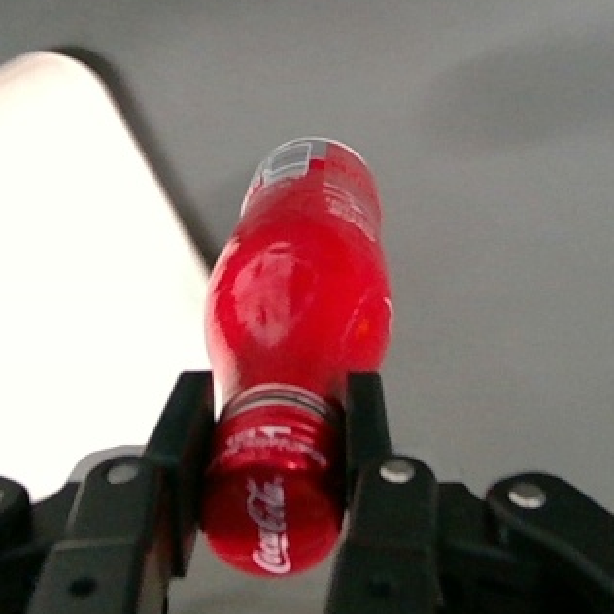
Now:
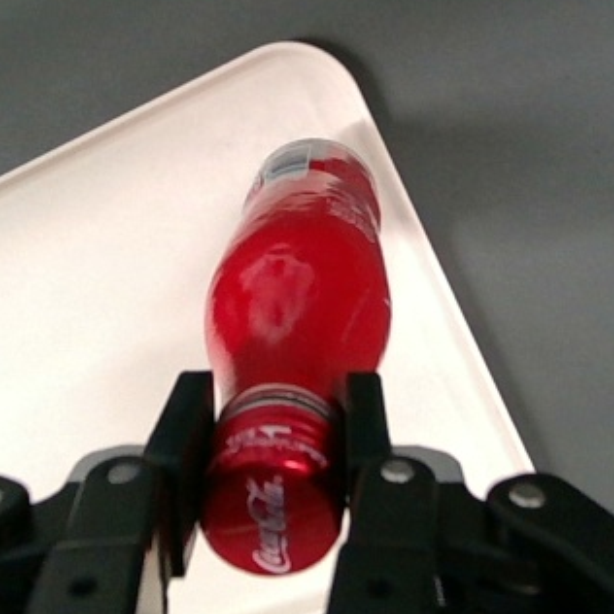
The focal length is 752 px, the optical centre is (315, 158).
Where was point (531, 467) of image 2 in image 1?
hidden
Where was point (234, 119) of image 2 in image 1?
[12, 109]
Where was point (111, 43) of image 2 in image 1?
out of view
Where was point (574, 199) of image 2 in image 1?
hidden
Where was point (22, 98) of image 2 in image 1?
out of view
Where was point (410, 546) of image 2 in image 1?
on the gripper
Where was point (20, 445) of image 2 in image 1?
out of view
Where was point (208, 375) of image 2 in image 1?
on the gripper
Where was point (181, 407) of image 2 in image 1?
on the gripper
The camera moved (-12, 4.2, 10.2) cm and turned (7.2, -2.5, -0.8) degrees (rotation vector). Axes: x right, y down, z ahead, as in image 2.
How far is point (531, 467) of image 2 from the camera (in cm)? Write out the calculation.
Same point in image 1: hidden, so can't triangulate
Depth ≈ 34.7 cm
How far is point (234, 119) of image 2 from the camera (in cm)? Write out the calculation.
Same point in image 1: (12, 109)
Lens distortion: small
Without the rotation = (12, 109) rotated by (-7.2, 2.5, 0.8) degrees = (50, 200)
Disparity in x = 50 − 234 = -184 px
Pixels from centre = 50 − 315 = -265 px
Depth = (focal length × move right − pixels from centre × move ahead) / disparity = (752 × (-12) − (-265) × 10.2) / (-184) = (-9024 − (-2703)) / (-184) = -6321 / (-184) = 34.4 cm
